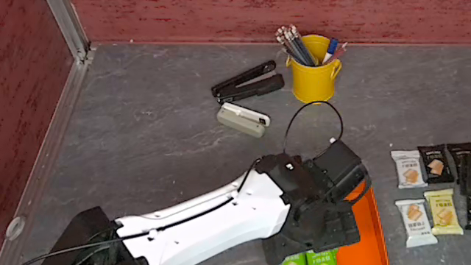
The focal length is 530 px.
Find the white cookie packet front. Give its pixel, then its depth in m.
(414, 218), 0.947 m
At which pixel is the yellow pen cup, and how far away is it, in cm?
(313, 82), 109.9 cm
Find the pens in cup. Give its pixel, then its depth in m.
(288, 35), 1.013 m
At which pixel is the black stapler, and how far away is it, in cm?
(264, 77), 114.2 cm
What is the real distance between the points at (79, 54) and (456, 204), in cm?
91.6
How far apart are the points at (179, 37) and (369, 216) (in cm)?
62.3
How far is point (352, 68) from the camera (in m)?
1.207
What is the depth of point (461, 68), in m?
1.208
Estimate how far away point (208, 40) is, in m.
1.271
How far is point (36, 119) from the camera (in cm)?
109.8
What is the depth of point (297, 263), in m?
0.878
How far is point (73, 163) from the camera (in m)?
1.042
